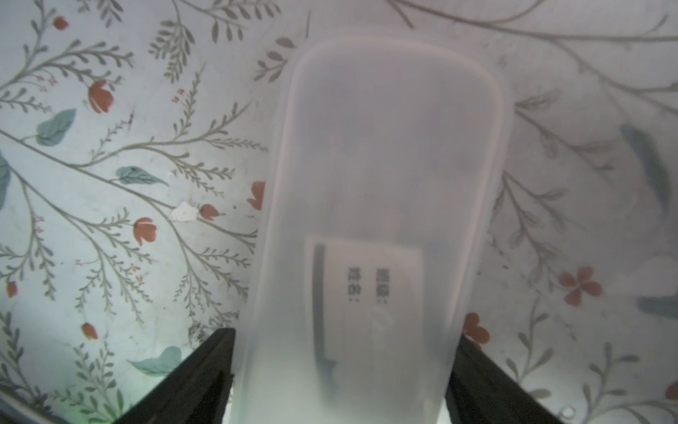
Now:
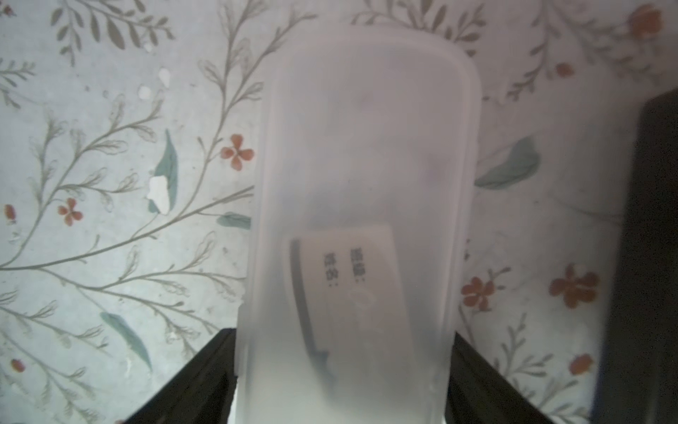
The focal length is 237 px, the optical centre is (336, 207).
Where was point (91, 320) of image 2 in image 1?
[602, 130]
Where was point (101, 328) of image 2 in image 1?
[614, 144]
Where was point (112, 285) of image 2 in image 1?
[657, 89]
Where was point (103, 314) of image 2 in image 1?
[625, 126]
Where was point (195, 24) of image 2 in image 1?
out of view
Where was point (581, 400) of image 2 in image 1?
out of view
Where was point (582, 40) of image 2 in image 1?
out of view
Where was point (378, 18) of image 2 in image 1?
out of view
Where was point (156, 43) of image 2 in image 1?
out of view
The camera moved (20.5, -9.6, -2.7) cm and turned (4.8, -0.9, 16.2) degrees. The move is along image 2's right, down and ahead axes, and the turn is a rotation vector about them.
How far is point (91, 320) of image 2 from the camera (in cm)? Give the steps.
In image 1: (602, 130)
Lens distortion: small, but non-square pixels can throw off triangulation
Depth by eye ≈ 11.4 cm
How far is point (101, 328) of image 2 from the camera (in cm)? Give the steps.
In image 1: (614, 144)
Lens distortion: small, but non-square pixels can throw off triangulation
Depth by eye ≈ 11.4 cm
